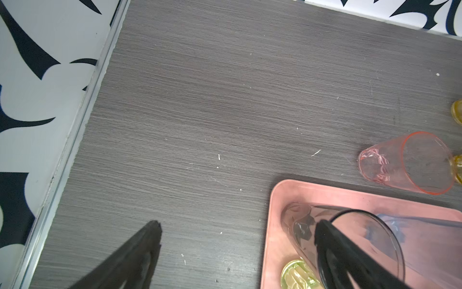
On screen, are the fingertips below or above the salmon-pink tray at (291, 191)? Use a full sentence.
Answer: In the picture, the fingertips are below the salmon-pink tray at (291, 191).
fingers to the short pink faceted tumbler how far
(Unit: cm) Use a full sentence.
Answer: The gap between the jaw tips and the short pink faceted tumbler is about 27.2 cm.
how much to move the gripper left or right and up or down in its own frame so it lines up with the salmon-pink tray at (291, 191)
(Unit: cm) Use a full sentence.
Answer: To center the salmon-pink tray at (291, 191) on the tool axis, the gripper moves 10.1 cm right and 12.3 cm down.
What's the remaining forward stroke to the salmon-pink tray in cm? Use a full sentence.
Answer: Along where the gripper points, the separation between its tips and the salmon-pink tray is 15.8 cm.
